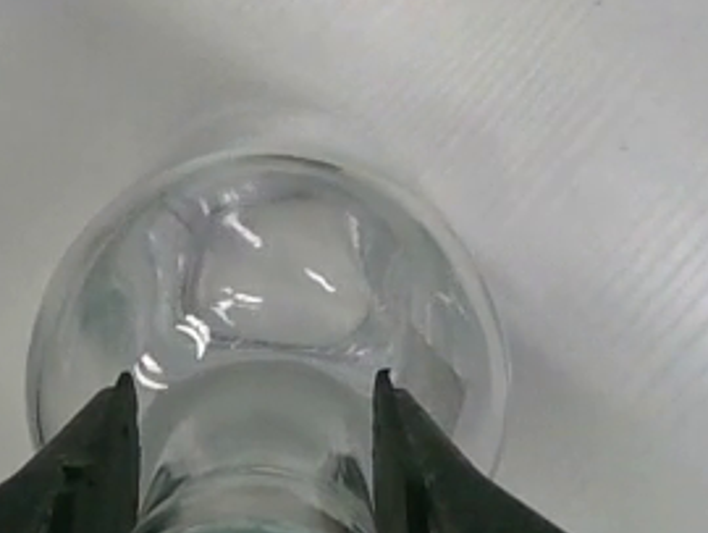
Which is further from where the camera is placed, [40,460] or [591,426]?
[591,426]

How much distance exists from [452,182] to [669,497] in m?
0.12

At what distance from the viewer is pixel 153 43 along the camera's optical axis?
1.062 ft

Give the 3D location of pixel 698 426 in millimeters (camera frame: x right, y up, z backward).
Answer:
(106, -49, -322)

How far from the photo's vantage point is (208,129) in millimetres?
325

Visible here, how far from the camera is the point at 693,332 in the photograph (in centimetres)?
31.8

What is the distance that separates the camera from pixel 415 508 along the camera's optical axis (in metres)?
0.10

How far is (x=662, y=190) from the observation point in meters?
0.31

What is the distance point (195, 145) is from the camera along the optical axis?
12.85 inches

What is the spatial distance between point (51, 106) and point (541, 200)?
15.9 cm

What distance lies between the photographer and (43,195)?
1.093 ft

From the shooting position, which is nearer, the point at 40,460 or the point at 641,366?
the point at 40,460

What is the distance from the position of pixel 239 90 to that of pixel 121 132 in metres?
0.04

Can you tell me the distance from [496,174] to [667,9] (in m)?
0.07

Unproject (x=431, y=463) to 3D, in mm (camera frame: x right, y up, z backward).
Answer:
(8, -21, -111)

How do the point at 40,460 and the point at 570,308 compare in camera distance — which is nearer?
the point at 40,460

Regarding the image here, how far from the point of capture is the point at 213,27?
1.054 ft

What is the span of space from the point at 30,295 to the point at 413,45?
0.15 meters

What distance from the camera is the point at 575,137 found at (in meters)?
0.32

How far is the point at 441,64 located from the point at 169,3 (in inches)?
3.45

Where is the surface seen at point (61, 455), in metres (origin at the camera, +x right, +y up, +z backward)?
(-0.033, -0.021, -0.113)
